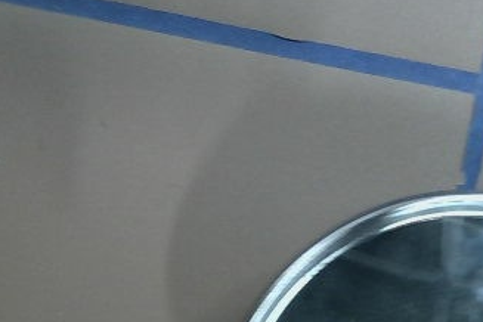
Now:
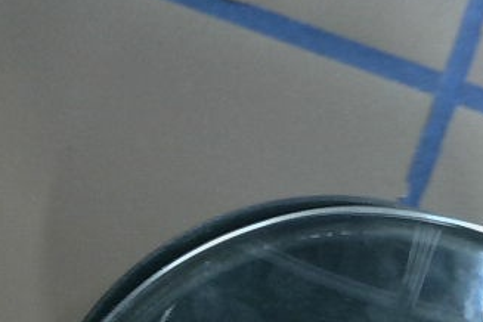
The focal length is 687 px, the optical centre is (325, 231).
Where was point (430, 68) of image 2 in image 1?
[468, 72]
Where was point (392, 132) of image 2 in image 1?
[443, 130]
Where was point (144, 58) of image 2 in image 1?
[225, 99]
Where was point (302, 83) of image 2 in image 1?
[361, 101]
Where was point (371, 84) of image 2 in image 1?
[420, 93]
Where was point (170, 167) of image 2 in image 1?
[260, 188]
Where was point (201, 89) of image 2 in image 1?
[277, 118]
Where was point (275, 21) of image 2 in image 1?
[331, 52]
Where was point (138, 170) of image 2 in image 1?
[233, 195]
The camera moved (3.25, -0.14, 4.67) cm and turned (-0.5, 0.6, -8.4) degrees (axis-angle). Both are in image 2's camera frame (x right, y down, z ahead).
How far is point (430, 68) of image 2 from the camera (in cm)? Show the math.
In image 1: (468, 72)
Lens distortion: small
Corrected for the turn = (468, 72) rotated by (0.5, -0.6, 8.4) degrees = (483, 88)
Disparity in x = 483 − 430 = 53 px
Pixels from centre = 483 − 325 = 158 px
Depth = (focal length × move right − pixels from centre × move ahead) / disparity = (687 × 3.25 − 158 × 4.67) / 53 = (2232.75 − 737.86) / 53 = 1494.89 / 53 = 28.2 cm
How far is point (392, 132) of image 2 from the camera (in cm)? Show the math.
In image 1: (443, 130)
Lens distortion: small
Corrected for the turn = (443, 130) rotated by (0.5, -0.6, 8.4) degrees = (450, 142)
Disparity in x = 450 − 392 = 58 px
Pixels from centre = 450 − 325 = 125 px
Depth = (focal length × move right − pixels from centre × move ahead) / disparity = (687 × 3.25 − 125 × 4.67) / 58 = (2232.75 − 583.75) / 58 = 1649 / 58 = 28.4 cm
